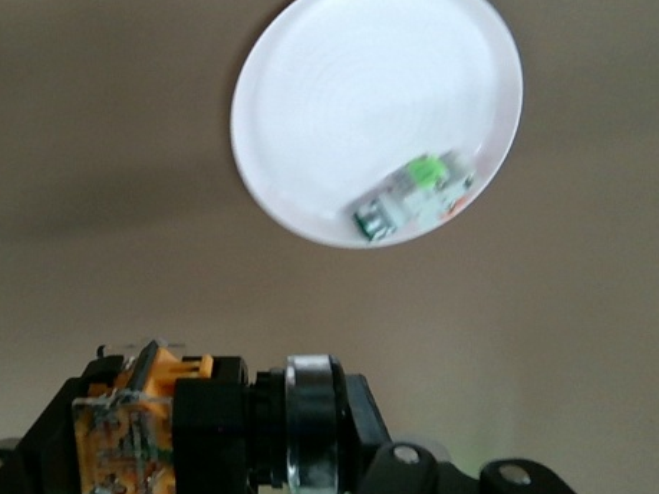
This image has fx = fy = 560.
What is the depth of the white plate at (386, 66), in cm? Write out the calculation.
Real span ≈ 18.6 cm
Edge pixels: (248, 189), (503, 23)
Span in the image = sqrt((503 - 248)^2 + (189 - 23)^2) = 304 px
Depth = focal length * real span / span in the image = 560 * 18.6 / 304 = 34.3 cm
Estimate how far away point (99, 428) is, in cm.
12.7
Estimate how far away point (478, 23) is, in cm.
33.4
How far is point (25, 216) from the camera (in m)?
0.39
